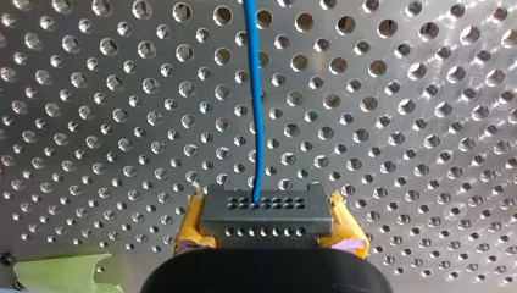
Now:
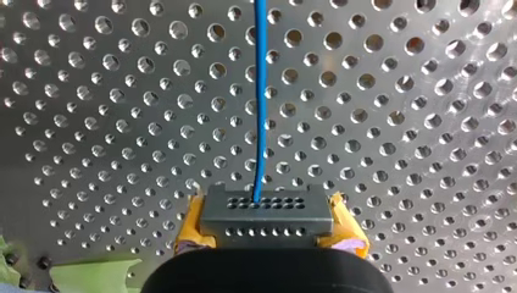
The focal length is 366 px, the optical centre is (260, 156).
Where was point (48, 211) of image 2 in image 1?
[9, 204]
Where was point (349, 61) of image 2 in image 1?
[322, 44]
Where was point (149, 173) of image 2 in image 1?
[116, 163]
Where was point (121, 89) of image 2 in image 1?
[83, 72]
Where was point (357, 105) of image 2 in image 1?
[331, 90]
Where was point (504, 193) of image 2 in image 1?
[477, 181]
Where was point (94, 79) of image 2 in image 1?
[54, 61]
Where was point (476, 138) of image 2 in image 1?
[450, 125]
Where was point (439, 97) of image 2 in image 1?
[413, 82]
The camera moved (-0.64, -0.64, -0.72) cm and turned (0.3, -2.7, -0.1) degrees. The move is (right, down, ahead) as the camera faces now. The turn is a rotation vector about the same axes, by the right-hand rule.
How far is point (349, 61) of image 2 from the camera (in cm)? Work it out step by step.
Same point in image 1: (322, 44)
Lens distortion: small
Corrected for the turn = (322, 44) rotated by (-0.3, 2.7, 0.1) degrees = (340, 45)
Disparity in y = 45 − 61 = -16 px
Pixels from centre = 45 − 156 = -111 px
Depth = (focal length × move down − pixels from centre × move ahead) ÷ disparity = (366 × (-0.64) − (-111) × (-0.72)) ÷ (-16) = (-234.24 − 79.92) ÷ (-16) = -314.16 ÷ (-16) = 19.6 cm
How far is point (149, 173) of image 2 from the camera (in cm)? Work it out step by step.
Same point in image 1: (116, 163)
Lens distortion: small
Corrected for the turn = (116, 163) rotated by (-0.3, 2.7, 0.1) degrees = (136, 165)
Disparity in x = 136 − 149 = -13 px
Pixels from centre = 136 − 260 = -124 px
Depth = (focal length × move right − pixels from centre × move ahead) ÷ disparity = (366 × (-0.64) − (-124) × (-0.72)) ÷ (-13) = (-234.24 − 89.28) ÷ (-13) = -323.52 ÷ (-13) = 24.9 cm
